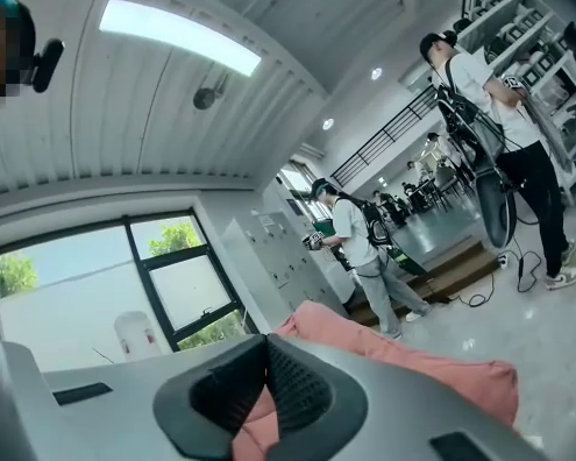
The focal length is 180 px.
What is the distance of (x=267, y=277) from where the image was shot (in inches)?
70.31

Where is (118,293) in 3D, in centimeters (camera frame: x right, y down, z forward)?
(-175.8, 62.4, 127.5)

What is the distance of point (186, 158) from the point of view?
208.1 centimetres

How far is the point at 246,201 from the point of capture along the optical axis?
9.766 ft

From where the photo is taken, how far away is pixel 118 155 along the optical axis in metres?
1.365

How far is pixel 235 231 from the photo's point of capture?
1951 mm

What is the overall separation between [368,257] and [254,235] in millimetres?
1197

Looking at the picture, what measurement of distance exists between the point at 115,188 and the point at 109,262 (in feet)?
2.807

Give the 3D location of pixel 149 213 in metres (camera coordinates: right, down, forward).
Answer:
(-1.869, -0.274, 1.993)

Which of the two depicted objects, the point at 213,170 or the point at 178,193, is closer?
the point at 178,193

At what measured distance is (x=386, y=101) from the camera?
13.101 ft

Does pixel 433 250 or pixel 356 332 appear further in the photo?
pixel 433 250

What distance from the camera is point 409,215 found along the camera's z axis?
4980 millimetres

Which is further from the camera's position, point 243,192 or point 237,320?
point 243,192

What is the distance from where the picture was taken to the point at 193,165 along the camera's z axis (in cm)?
225.1

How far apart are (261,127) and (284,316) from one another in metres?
2.541

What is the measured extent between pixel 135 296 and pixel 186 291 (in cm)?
58.4

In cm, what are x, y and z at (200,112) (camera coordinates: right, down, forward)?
(-93.5, -135.5, 167.0)

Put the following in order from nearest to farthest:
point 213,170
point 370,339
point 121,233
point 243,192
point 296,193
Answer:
1. point 370,339
2. point 121,233
3. point 213,170
4. point 243,192
5. point 296,193

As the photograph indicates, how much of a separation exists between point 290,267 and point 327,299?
0.672m

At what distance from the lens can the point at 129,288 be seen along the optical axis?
4.550 feet

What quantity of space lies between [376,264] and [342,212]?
533 millimetres

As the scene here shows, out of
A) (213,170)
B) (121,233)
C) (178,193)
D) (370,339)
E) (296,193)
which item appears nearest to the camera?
(370,339)
